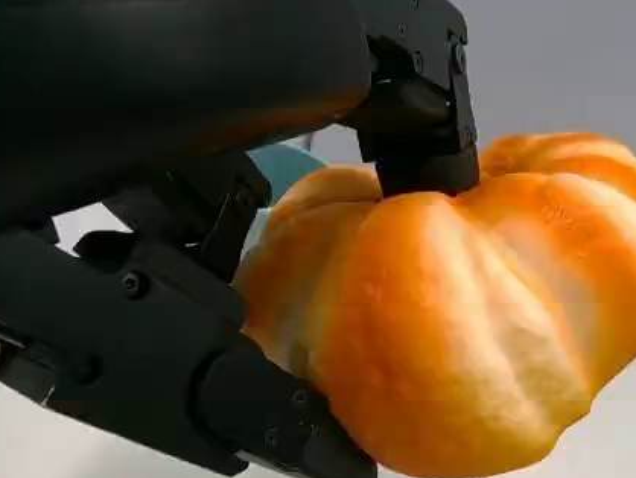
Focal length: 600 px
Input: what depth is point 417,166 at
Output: 0.13 meters
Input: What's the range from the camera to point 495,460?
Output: 0.10 meters
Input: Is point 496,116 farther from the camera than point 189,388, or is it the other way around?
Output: point 496,116
